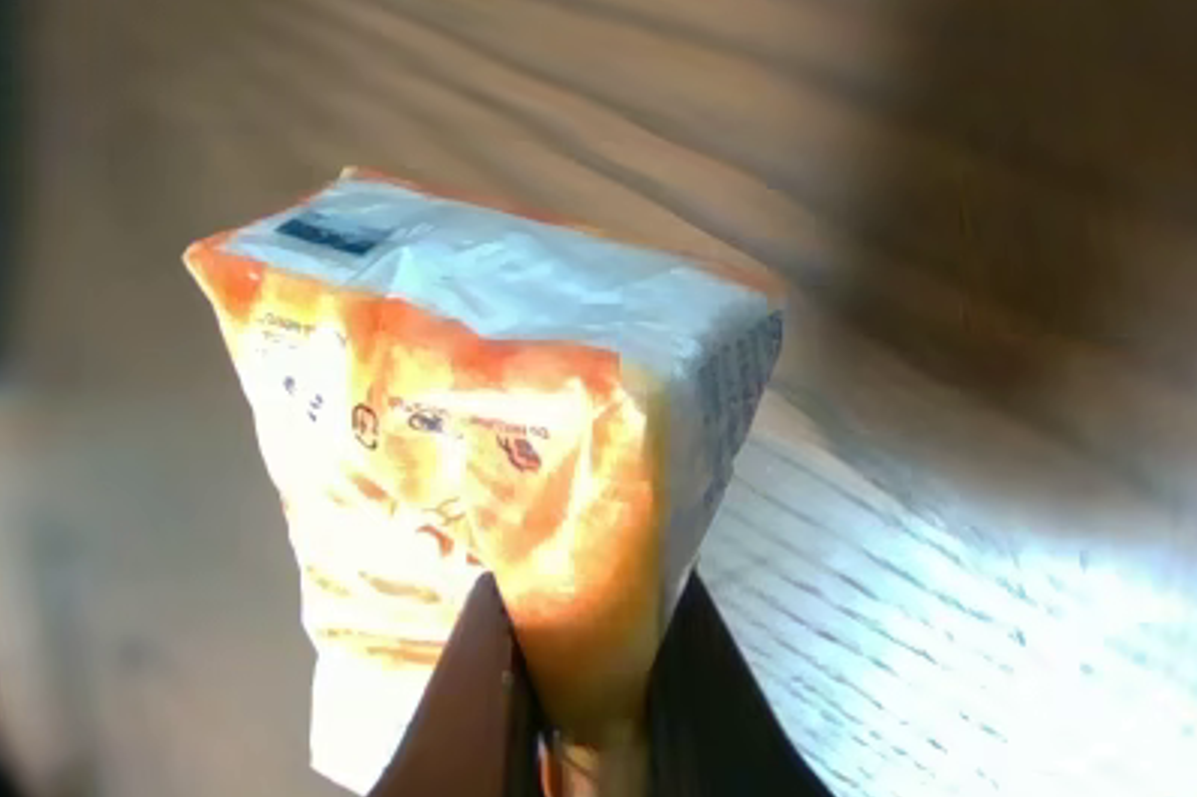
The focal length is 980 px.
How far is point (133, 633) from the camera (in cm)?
37.1
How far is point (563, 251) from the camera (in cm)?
9.8
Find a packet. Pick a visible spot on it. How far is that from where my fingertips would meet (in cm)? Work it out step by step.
Where the fingertips would meet: pixel (563, 652), depth ≈ 9.5 cm
Packet: pixel (503, 368), depth ≈ 7.8 cm
Ahead = object depth - fingertip depth = 7.8 - 9.5 = -1.7 cm
Right of the fingertips ≈ -0.5 cm
Down from the fingertips ≈ -2.9 cm
Straight-line distance = √(ahead² + right² + down²) = √((-1.7)² + (-0.5)² + (-2.9)²) = 3.4 cm
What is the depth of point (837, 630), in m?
0.153
